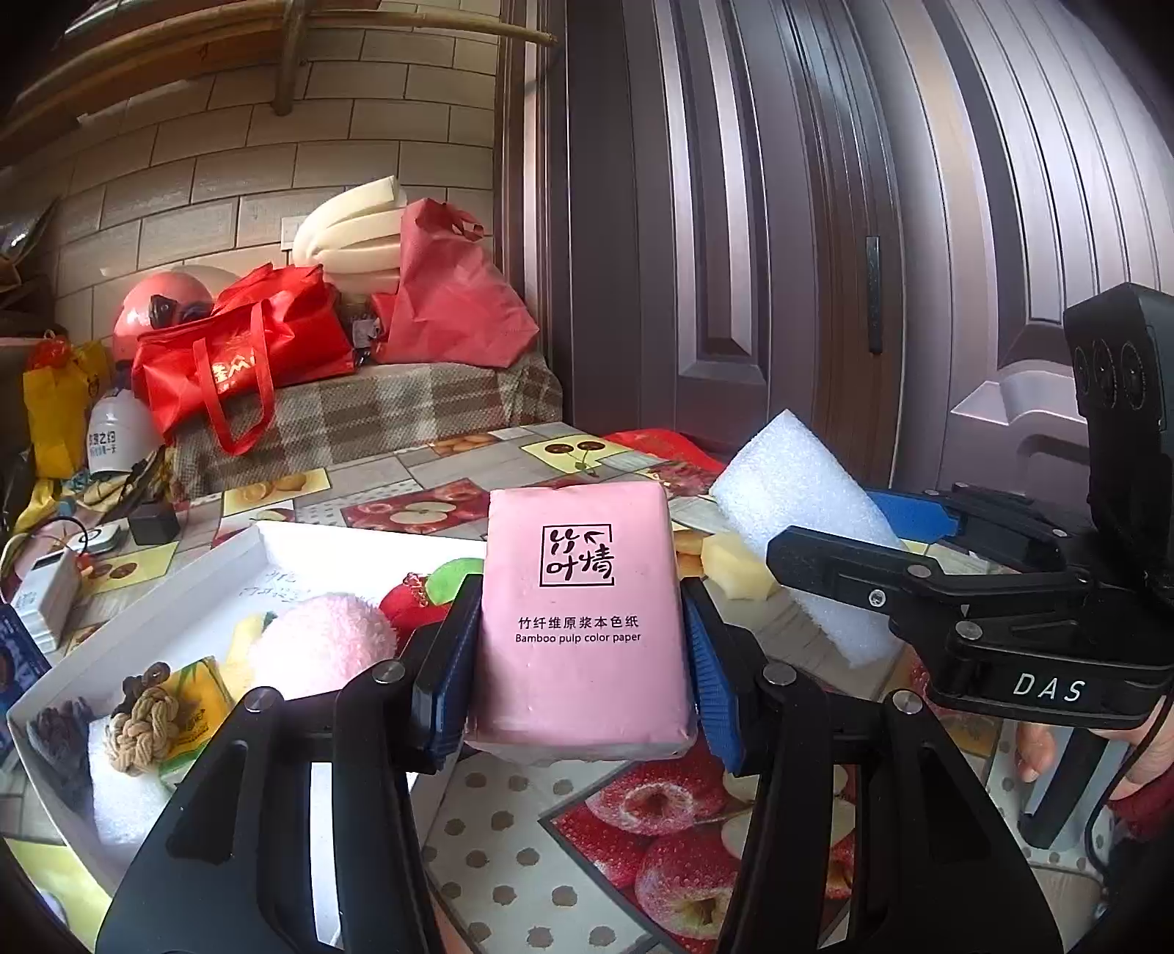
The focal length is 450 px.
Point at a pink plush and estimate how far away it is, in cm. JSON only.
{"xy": [323, 641], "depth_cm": 14.4}
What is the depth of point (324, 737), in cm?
6.2
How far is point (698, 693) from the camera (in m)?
0.09
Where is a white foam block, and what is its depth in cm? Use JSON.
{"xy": [784, 481], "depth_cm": 13.7}
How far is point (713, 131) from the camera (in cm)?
64.6
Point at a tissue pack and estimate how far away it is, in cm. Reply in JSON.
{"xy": [580, 671], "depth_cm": 8.9}
